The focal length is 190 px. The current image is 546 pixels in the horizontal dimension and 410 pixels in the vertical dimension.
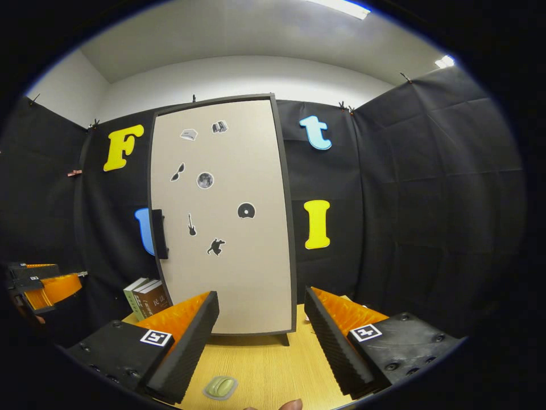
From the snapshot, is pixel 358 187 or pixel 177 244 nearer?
pixel 177 244

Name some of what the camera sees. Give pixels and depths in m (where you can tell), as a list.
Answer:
- dark handle [159, 234]: 0.355 m
- clear wrapper [220, 386]

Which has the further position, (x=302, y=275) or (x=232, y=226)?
(x=302, y=275)

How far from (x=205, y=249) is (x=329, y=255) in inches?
30.11

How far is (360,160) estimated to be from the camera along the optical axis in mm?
995

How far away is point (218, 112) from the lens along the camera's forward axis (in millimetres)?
401

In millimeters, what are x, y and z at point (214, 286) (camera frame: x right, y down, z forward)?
(-137, 223, 379)

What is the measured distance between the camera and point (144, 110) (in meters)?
0.78

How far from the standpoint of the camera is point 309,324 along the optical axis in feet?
1.83

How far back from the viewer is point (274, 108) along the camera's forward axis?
16.31 inches

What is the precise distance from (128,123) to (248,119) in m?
0.89

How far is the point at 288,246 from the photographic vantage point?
0.40 meters

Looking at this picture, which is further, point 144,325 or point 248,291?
point 248,291

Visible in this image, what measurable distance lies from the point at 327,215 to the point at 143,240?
3.125 feet

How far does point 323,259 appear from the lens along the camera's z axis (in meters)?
0.94

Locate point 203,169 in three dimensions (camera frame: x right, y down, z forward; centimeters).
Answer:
(-15.8, -9.4, 38.9)

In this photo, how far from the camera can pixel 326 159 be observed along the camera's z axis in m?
0.95

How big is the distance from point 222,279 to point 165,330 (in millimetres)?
342
